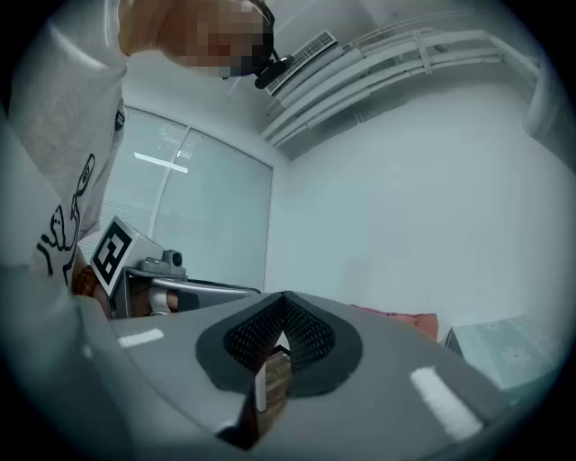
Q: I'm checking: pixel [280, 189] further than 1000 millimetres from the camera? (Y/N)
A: Y
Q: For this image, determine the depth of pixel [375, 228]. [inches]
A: 40.4 inches
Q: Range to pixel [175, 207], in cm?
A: 100.7 centimetres
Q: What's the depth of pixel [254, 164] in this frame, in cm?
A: 163.3 centimetres
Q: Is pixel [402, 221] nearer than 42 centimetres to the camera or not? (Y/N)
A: N
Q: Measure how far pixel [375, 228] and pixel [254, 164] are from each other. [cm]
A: 154.8 centimetres
